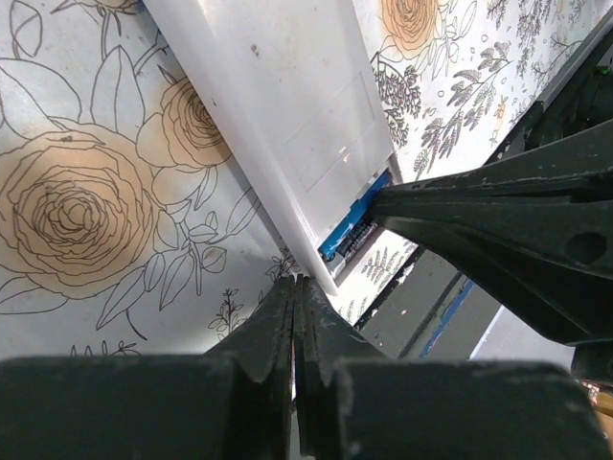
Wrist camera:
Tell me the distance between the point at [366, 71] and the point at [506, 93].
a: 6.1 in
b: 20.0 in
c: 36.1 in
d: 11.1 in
a

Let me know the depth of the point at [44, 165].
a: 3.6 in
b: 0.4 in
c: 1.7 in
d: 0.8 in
a

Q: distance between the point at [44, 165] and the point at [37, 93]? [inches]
0.6 in

